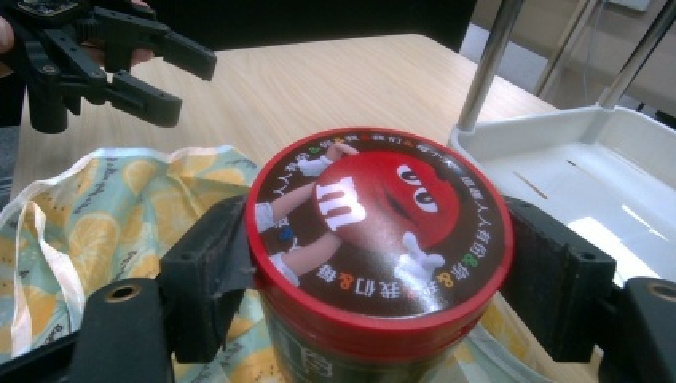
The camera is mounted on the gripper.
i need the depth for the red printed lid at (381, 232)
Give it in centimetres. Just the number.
7.7
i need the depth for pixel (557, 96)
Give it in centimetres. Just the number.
139.5
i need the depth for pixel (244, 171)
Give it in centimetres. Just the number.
22.2
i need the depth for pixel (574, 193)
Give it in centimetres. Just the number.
27.0
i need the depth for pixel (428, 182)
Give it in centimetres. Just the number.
8.8
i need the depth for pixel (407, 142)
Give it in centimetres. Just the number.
9.9
